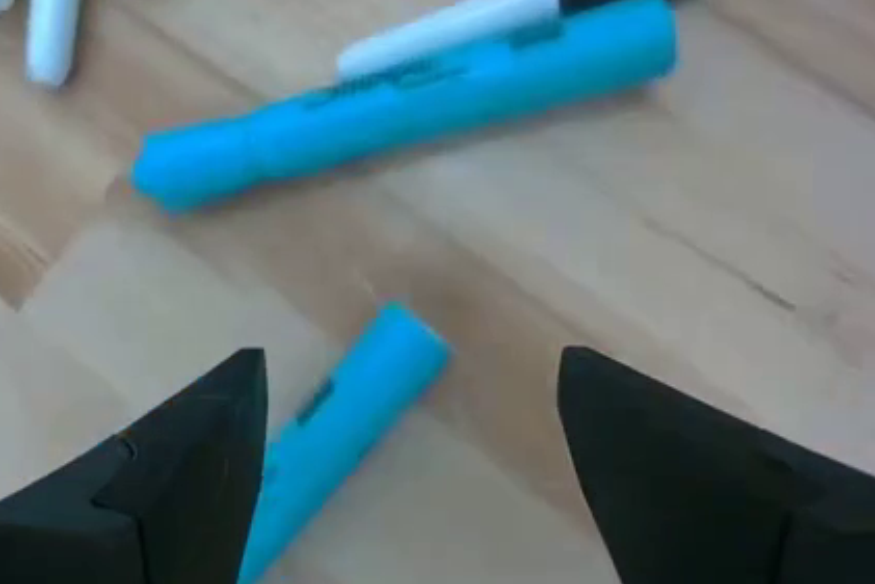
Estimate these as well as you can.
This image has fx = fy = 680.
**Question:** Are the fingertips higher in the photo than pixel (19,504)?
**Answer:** yes

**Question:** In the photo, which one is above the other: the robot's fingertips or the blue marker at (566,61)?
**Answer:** the blue marker at (566,61)

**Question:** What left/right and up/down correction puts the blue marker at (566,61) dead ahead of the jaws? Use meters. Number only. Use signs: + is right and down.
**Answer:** (+0.035, -0.044)

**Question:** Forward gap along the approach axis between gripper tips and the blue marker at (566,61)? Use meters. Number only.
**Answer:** 0.050

